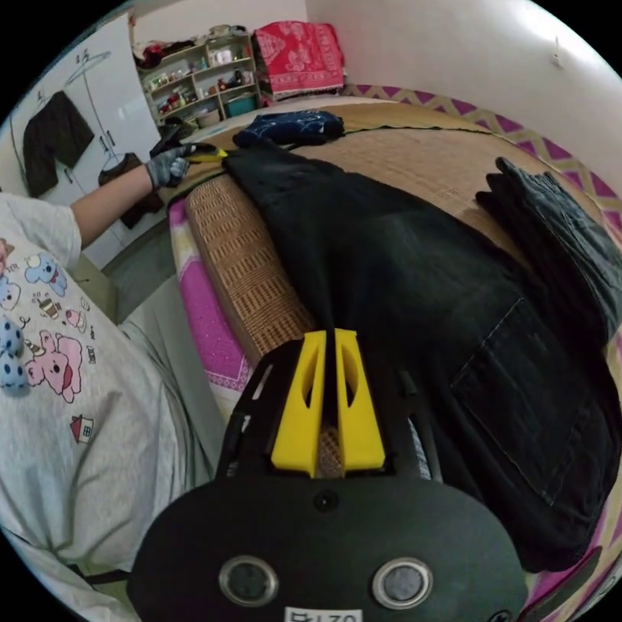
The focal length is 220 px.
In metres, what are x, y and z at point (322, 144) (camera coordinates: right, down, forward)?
(0.026, -0.563, 0.617)

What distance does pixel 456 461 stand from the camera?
0.453ft

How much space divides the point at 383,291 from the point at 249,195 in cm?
34.9

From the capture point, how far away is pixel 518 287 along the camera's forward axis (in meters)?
0.219

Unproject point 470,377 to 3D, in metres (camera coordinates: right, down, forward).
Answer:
(0.160, 0.064, 0.174)

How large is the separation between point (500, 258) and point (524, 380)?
18.7 centimetres

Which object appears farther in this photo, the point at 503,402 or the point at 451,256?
the point at 451,256

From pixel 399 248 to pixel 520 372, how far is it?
0.708 feet

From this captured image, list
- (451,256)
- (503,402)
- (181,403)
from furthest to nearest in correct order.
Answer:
(181,403) > (451,256) > (503,402)

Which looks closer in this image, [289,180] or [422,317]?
[422,317]

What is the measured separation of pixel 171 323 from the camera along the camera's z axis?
0.478 meters

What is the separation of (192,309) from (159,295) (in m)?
0.365

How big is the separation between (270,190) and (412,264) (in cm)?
30.4

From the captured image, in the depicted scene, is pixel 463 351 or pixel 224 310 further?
pixel 224 310

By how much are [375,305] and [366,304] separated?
0.010 metres

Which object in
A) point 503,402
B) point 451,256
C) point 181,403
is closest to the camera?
point 503,402

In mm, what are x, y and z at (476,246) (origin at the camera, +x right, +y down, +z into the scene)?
(251, -107, 267)

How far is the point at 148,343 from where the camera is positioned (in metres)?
0.454

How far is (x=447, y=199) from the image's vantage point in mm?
369

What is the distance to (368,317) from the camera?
22.4 centimetres

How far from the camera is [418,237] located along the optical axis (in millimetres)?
283

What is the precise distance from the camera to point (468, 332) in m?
0.198

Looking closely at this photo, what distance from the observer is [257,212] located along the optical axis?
395 mm
